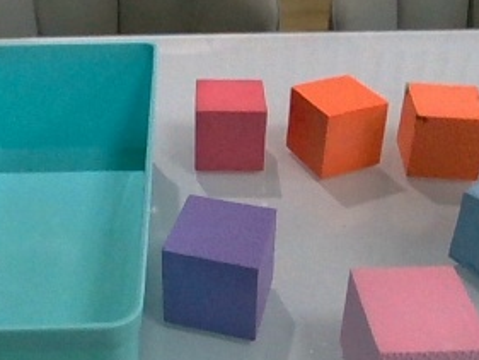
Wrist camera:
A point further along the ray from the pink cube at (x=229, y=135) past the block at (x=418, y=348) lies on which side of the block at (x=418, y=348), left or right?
Right.
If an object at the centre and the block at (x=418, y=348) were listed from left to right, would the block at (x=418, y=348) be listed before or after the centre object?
After.
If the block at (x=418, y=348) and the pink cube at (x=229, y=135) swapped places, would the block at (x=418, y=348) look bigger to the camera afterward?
No.
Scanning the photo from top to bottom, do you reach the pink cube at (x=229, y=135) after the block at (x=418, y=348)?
No.
